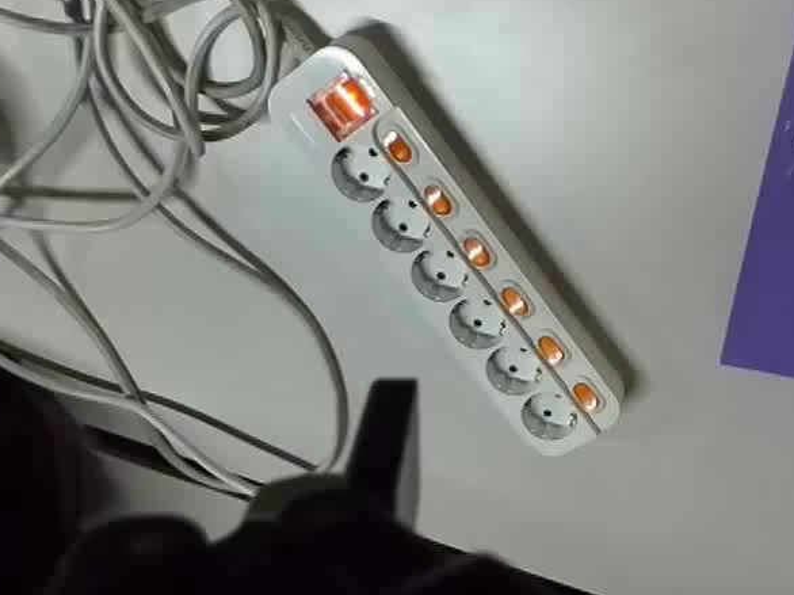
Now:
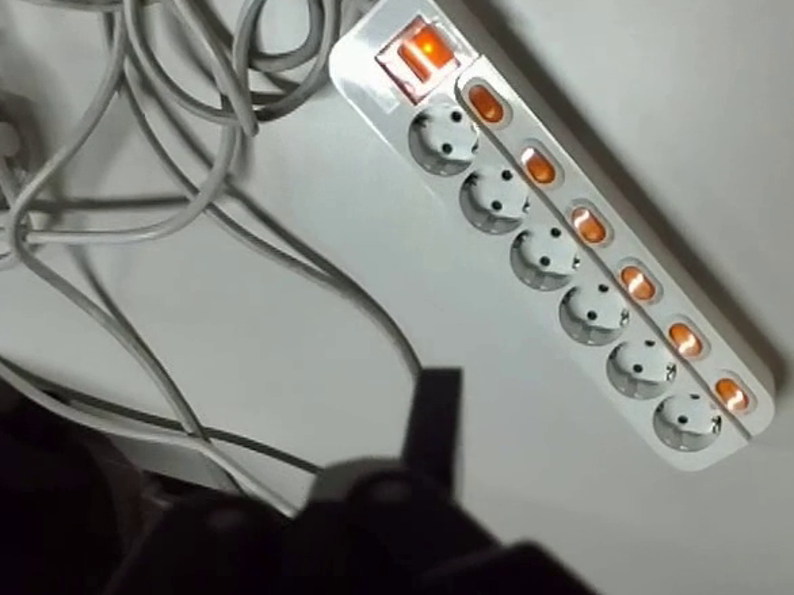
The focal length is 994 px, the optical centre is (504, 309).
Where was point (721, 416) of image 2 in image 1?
[577, 413]
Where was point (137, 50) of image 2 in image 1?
[102, 70]
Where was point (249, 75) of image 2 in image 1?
[200, 99]
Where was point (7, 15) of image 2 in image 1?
out of view
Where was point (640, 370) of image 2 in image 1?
[514, 370]
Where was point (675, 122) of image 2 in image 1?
[553, 171]
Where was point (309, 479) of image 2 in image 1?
[231, 441]
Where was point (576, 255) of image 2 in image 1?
[466, 273]
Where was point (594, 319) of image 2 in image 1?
[479, 326]
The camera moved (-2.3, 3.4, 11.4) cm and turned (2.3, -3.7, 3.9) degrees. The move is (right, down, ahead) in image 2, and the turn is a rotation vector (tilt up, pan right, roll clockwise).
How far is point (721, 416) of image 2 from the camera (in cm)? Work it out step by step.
Match in image 1: (577, 413)
Lens distortion: small
With the camera's turn undone = (577, 413) rotated by (-2.3, 3.7, -3.9) degrees = (651, 447)
Disparity in x = 651 - 721 = -70 px
Pixels from centre = 651 - 504 = 147 px
Depth = (focal length × move right - pixels from centre × move ahead) / disparity = (994 × (-2.3) - 147 × 11.4) / (-70) = (-2286.2 - 1675.8) / (-70) = -3962 / (-70) = 56.6 cm
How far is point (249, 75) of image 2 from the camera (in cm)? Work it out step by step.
Match in image 1: (200, 99)
Lens distortion: small
With the camera's turn undone = (200, 99) rotated by (-2.3, 3.7, -3.9) degrees = (259, 162)
Disparity in y = 162 - 75 = 87 px
Pixels from centre = 162 - 309 = -147 px
Depth = (focal length × move down - pixels from centre × move ahead) / disparity = (994 × 3.4 - (-147) × 11.4) / 87 = (3379.6 - (-1675.8)) / 87 = 5055.4 / 87 = 58.1 cm
